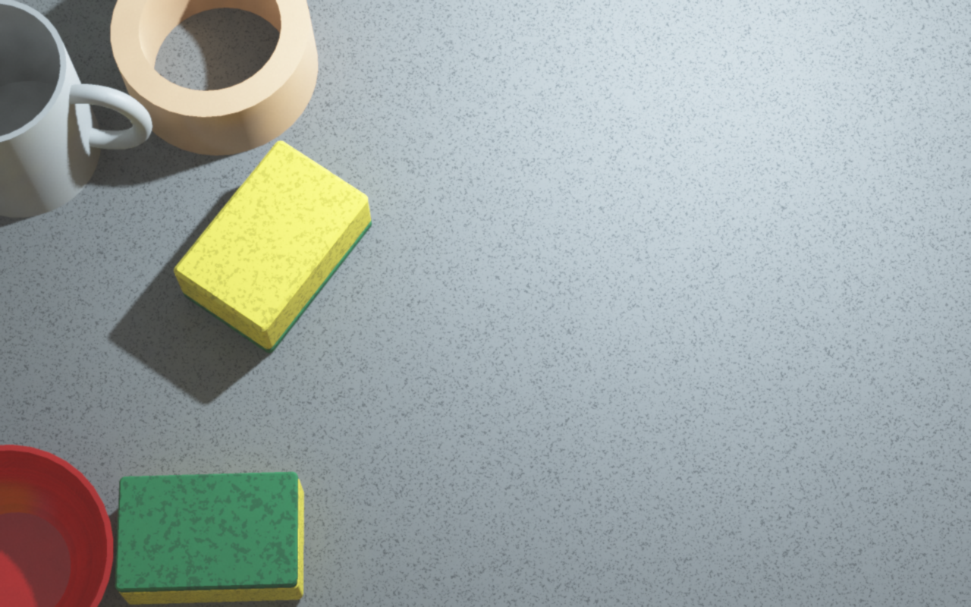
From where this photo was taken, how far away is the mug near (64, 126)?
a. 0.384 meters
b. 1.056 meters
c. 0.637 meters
b.
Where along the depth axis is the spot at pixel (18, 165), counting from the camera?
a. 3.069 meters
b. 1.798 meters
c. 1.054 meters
c.
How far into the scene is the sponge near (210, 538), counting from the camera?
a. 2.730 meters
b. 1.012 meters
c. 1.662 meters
b.
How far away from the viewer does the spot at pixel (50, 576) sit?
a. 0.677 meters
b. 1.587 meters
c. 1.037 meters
c.
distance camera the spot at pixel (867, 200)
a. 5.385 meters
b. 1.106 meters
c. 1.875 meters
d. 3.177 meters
b.
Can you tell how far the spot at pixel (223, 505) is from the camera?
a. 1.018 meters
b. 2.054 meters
a.
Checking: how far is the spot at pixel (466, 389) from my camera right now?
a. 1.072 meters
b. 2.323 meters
a.
